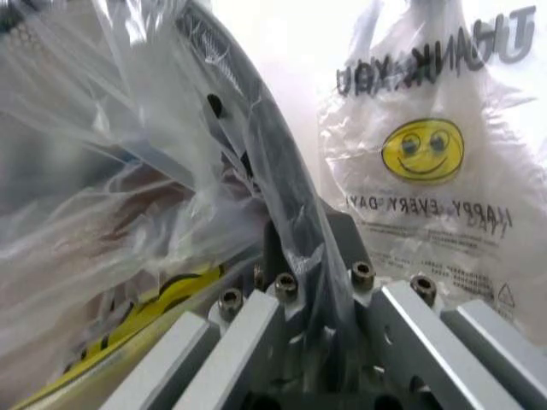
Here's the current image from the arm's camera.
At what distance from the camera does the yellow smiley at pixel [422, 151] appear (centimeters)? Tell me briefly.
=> That's 36.9 centimeters.
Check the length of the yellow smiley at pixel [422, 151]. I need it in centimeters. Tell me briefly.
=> Estimated 10.2 centimeters.
